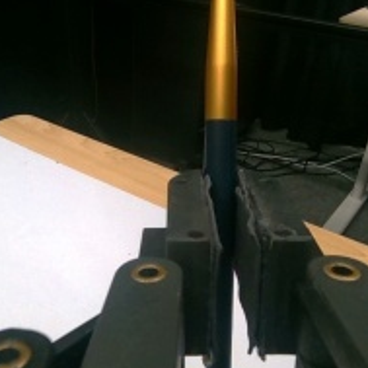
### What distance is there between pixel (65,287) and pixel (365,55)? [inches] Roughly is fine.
72

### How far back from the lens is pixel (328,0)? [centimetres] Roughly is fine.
175

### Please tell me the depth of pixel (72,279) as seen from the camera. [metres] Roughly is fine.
0.35

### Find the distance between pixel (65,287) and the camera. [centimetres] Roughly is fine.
34

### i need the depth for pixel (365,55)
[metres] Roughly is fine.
1.81

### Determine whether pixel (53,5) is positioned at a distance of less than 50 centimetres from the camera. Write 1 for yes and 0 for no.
0

